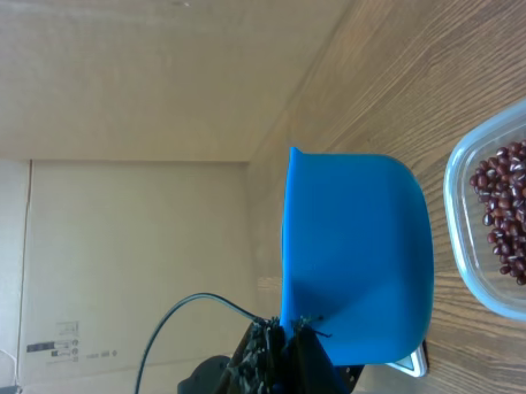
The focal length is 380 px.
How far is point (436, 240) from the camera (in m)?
0.38
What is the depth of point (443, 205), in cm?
36.2
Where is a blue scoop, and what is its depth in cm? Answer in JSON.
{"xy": [358, 252], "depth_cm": 10.1}
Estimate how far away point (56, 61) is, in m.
0.58
